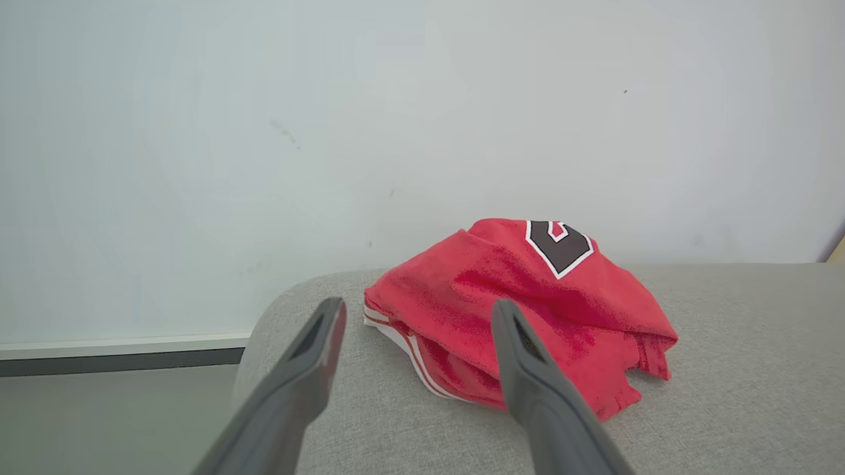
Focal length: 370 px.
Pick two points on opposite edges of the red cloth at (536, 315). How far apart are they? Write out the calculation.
Actual size ≈ 21.2 cm
Edge pixels: (366, 298), (674, 330)
Size in pixels = √((674 − 366)² + (330 − 298)²) = 310 px
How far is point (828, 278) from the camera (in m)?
0.422
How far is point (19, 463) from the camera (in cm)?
50.3
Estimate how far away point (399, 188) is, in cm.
59.7
